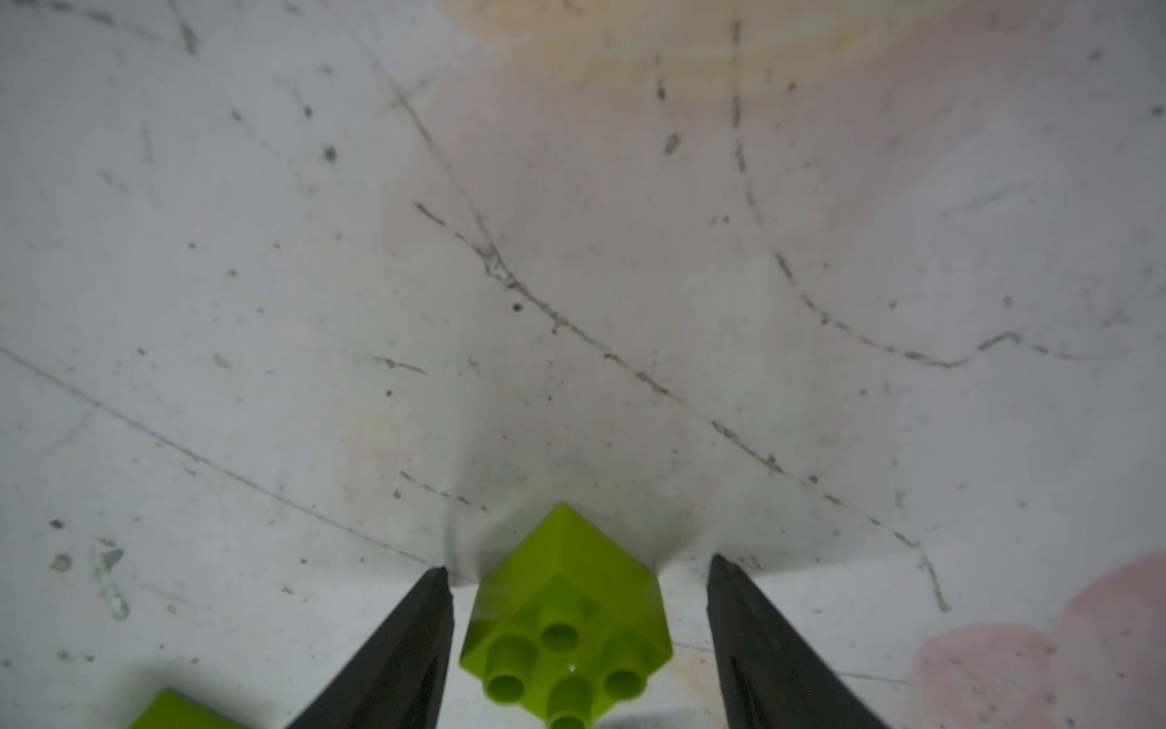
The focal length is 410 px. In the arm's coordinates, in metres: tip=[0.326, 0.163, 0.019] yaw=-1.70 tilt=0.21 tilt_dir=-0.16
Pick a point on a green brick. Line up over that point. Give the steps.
Green brick: at (565, 606)
Going straight down, the gripper lands at: (579, 593)
Error right in the picture ≈ -0.004 m
Error up in the picture ≈ 0.012 m, after correcting for the viewing angle (in raw pixels, the point is below the landing spot)
Picture right, in the arm's axes = (cos(yaw), sin(yaw)) = (cos(-1.70), sin(-1.70)) = (-0.129, -0.992)
Picture up, in the arm's axes = (-sin(yaw), cos(yaw)) = (0.992, -0.129)
Move = error right × picture right + error up × picture up = -0.004 × (-0.129, -0.992) + 0.012 × (0.992, -0.129) = (0.012, 0.002) m
Goal = tip + move = (0.326, 0.163) + (0.012, 0.002) = (0.338, 0.165) m
Distance to move = √(0.012² + 0.002²) = 0.012 m
Lined up before the move (within 0.02 m)? 0.012 < 0.02, so yes
